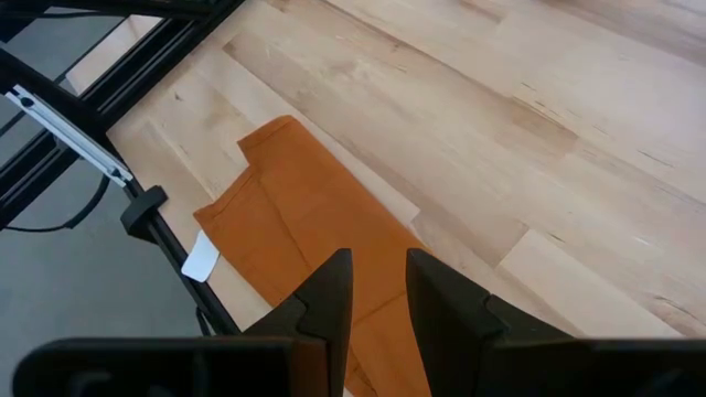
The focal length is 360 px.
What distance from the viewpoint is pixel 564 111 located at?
32.3 centimetres

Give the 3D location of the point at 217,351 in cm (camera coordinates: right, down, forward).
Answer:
(-1.3, 1.5, 3.5)

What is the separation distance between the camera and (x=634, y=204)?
0.913 feet

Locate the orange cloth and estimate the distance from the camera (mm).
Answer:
[316, 238], 341 mm

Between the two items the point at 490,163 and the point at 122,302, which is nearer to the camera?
the point at 490,163

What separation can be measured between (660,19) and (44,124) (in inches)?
26.11

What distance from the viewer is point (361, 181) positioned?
14.06 inches

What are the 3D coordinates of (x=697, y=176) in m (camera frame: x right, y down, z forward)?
(0.268, -0.019, 0.273)

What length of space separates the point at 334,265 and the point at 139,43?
23.46 inches

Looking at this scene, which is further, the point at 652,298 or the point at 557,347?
the point at 652,298

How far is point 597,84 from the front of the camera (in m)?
0.323

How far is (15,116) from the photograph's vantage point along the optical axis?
1.651 ft

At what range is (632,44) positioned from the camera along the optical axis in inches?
12.90

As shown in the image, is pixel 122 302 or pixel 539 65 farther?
pixel 122 302

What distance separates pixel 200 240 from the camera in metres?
0.386

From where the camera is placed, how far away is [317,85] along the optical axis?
0.422 m

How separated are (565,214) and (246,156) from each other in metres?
0.310

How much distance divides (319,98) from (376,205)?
15.8cm
